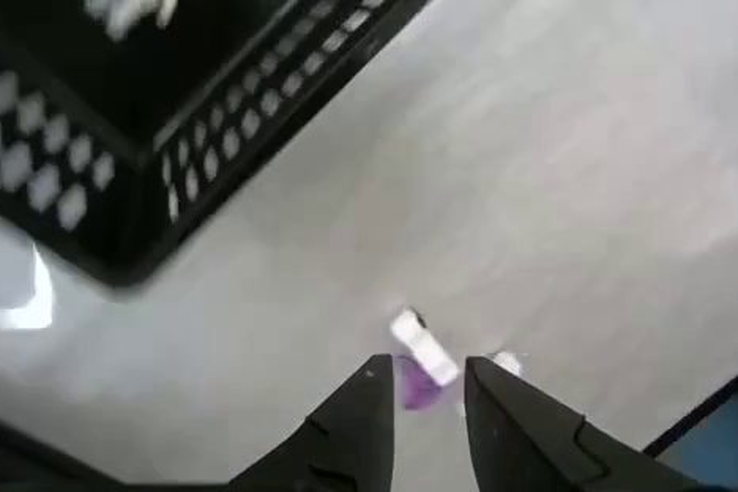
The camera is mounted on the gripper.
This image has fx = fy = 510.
Input: As seen by the hand camera, should the hand move up or down to line up on the black tray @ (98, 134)?
Output: Move up in the image.
Input: is the gripper right of the black tray
Output: yes
Input: How far in the gripper's pointing direction does the black tray lie beyond the fingertips? Use centimeters.
Output: 5.2 centimeters or so.
